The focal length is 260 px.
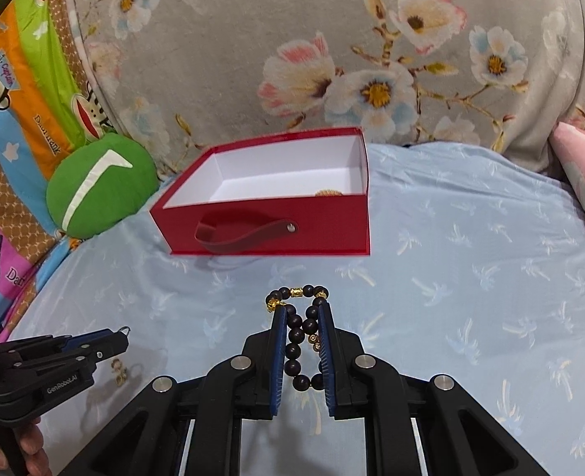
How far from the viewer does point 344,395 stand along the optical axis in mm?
64

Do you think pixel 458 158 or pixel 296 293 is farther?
pixel 458 158

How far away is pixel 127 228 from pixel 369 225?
0.544 metres

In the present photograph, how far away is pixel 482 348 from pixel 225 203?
0.338m

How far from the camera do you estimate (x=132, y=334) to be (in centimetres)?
27.5

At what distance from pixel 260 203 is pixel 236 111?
369mm

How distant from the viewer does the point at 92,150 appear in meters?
0.559

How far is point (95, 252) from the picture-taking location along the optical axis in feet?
1.580

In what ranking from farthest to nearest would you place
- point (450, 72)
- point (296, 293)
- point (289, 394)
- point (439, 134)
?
point (439, 134) > point (450, 72) > point (289, 394) > point (296, 293)

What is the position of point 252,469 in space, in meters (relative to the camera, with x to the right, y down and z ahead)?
(-0.034, 0.181, 0.141)

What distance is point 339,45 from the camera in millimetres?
411

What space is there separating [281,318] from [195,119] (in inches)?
24.35

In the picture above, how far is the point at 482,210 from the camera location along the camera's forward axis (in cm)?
36.2

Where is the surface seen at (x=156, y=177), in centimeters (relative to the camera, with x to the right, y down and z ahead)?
(-41.2, -18.5, 69.0)

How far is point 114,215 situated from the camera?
1.920ft

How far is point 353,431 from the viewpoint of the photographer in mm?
158

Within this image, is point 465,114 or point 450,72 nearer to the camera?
point 450,72

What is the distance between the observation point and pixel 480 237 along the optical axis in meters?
0.313

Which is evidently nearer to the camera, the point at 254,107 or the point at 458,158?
the point at 458,158

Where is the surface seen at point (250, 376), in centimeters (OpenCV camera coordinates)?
(-1.4, 4.4, 7.3)

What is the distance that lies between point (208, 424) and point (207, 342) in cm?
22.7

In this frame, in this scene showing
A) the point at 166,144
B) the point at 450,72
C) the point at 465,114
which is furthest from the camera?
the point at 166,144

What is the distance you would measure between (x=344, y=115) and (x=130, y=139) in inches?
24.48
